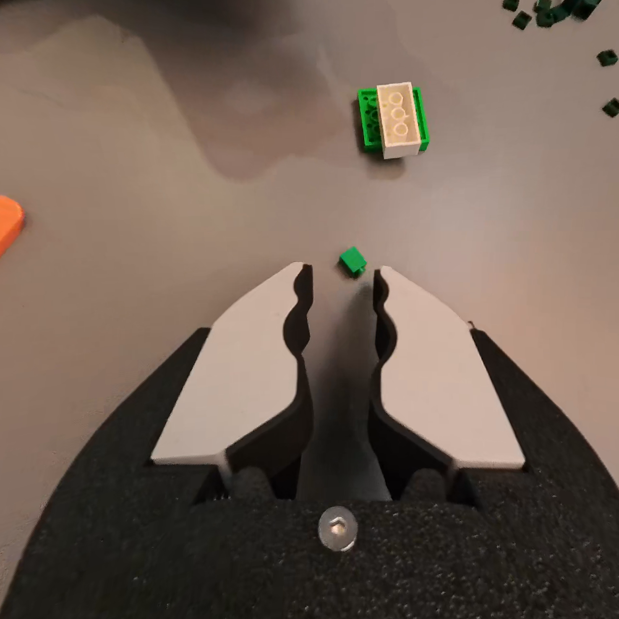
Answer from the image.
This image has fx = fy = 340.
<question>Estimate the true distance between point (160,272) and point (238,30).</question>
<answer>approximately 136 millimetres</answer>
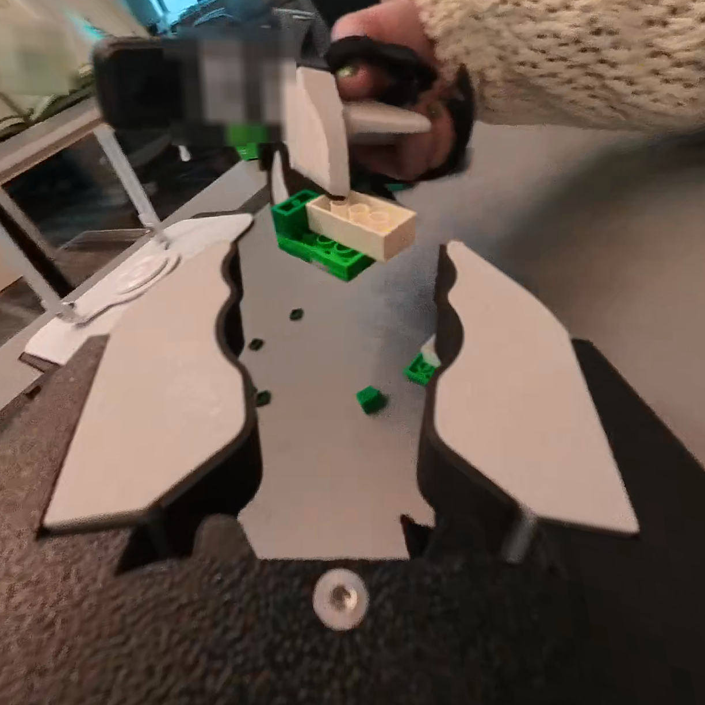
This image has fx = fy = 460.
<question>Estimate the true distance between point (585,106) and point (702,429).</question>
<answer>approximately 171 millimetres</answer>
